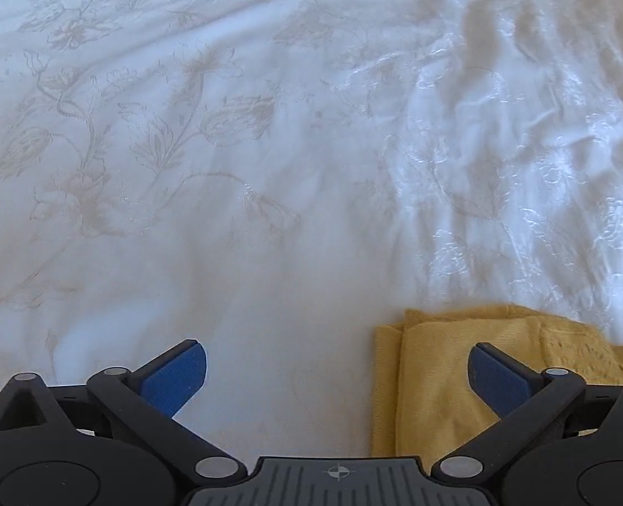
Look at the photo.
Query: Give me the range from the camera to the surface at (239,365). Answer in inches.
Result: 7.7
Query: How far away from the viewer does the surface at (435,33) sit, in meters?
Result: 0.375
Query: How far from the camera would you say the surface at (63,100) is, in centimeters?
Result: 26.9
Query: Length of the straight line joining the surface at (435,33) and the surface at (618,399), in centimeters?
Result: 40.9
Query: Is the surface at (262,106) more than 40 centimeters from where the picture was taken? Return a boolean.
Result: False
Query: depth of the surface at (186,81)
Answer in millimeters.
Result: 291
